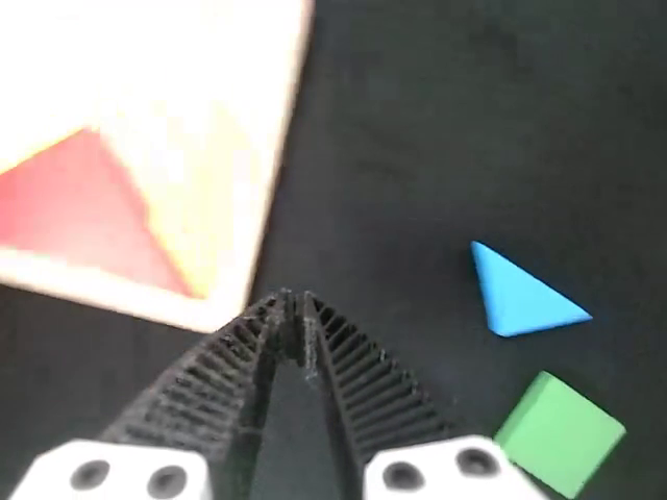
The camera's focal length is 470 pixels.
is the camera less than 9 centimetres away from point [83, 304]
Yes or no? No.
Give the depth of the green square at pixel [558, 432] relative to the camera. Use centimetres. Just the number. 17.9
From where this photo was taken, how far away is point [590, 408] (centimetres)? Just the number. 17.9
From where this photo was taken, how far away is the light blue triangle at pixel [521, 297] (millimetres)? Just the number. 173
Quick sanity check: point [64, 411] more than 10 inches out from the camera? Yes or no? No.
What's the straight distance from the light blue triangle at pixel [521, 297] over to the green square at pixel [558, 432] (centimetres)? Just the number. 5.4
